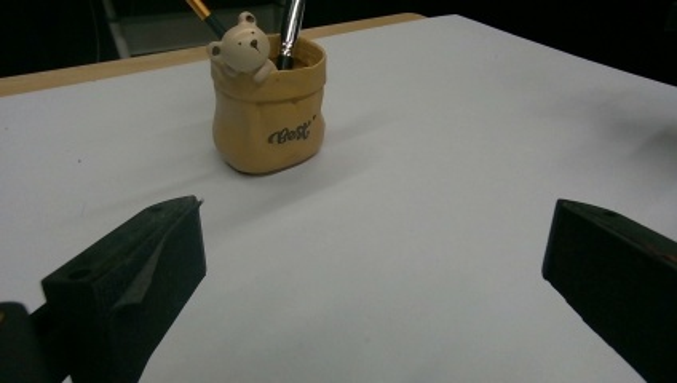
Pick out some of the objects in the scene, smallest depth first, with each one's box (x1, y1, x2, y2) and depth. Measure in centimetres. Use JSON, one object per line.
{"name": "tan bear pen holder", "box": [208, 37, 326, 174], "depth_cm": 22.8}
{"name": "paintbrush", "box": [276, 0, 305, 70], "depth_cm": 24.9}

